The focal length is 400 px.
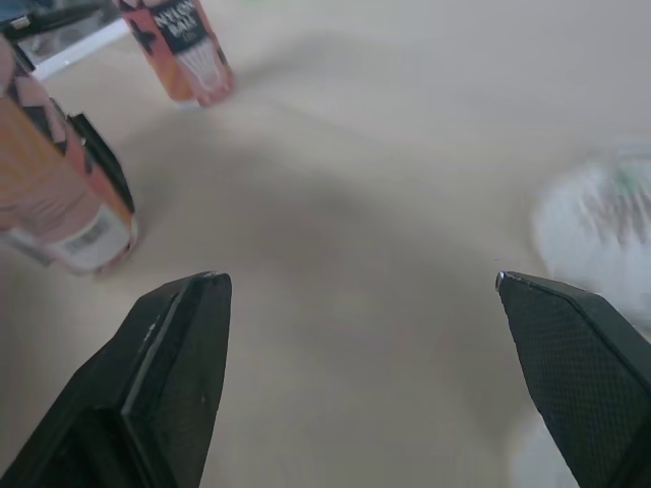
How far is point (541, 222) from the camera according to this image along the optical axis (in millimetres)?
193

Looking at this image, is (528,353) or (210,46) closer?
(528,353)

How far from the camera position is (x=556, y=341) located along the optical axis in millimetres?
76

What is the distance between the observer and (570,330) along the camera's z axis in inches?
2.81

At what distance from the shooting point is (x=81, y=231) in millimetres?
230

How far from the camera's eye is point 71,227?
0.224 meters

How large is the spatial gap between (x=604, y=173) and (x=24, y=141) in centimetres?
28.8

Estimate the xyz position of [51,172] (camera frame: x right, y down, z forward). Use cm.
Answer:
(-14.3, -3.9, 20.2)

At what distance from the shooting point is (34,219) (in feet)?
0.680

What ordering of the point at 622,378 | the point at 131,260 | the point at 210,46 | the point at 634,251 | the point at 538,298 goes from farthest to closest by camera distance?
the point at 210,46 > the point at 131,260 > the point at 634,251 > the point at 538,298 > the point at 622,378

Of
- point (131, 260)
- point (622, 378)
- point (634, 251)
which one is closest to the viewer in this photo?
point (622, 378)

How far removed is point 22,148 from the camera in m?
0.186

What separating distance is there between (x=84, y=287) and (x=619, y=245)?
0.980 ft

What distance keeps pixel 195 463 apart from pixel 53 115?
21.0 cm

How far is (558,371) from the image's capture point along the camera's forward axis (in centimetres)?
7.5

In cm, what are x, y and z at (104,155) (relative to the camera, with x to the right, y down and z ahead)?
(-14.3, -6.0, 25.2)

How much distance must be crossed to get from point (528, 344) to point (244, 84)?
1.252 feet

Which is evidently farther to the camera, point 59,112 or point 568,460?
point 59,112

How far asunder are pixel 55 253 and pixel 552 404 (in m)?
0.259

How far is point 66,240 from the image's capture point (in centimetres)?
22.7

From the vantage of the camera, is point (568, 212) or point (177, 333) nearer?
point (177, 333)

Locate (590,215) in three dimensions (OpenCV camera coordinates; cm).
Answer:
(12.7, -1.6, 18.9)
